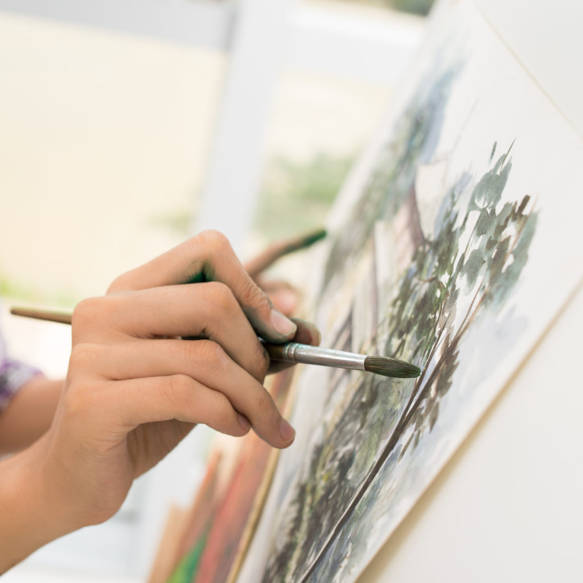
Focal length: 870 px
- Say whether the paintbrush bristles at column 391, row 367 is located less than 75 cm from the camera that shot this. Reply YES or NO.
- YES
